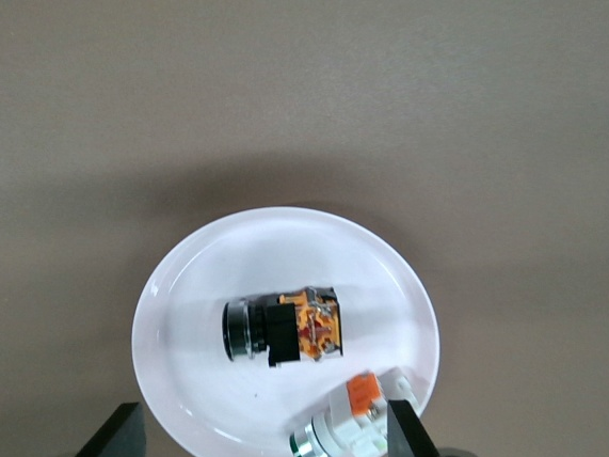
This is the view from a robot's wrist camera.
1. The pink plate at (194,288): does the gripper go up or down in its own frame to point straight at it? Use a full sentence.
In gripper coordinates, the vertical direction toward the pink plate at (194,288) is up.
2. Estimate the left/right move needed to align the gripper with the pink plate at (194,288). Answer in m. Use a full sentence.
The lateral offset of the pink plate at (194,288) from the gripper fingertips is 0.048 m to the left.
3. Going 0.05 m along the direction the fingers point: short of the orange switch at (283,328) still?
yes
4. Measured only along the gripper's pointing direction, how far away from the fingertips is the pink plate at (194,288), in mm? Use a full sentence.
Depth-wise, along the approach, the pink plate at (194,288) lies in front of the fingers by 94 mm.
